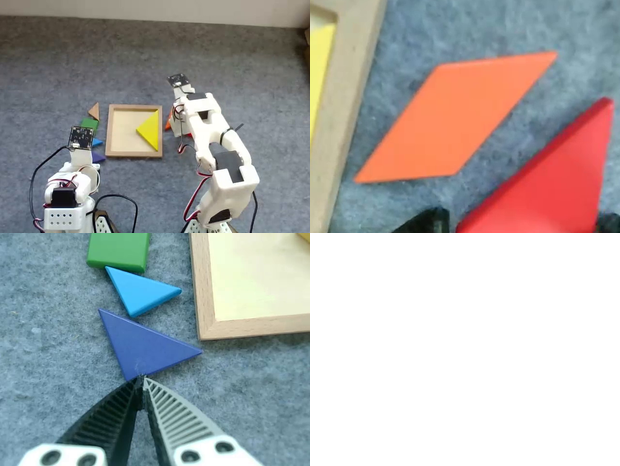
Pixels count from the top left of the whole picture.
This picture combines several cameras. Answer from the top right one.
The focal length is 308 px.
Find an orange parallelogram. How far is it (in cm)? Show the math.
Position in the image: (455, 120)
Opposite edges: (421, 87), (483, 141)
Apparent span = √((483 − 421)² + (141 − 87)²) = 82 px
Physical span ≈ 2.5 cm
Depth = focal length × physical span ÷ apparent span = 308 × 2.5 ÷ 82 = 9.4 cm
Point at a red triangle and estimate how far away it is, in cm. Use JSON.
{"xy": [550, 209], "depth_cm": 10.5}
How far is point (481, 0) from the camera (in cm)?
9.1
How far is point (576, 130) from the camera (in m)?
0.096
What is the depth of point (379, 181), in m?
0.103
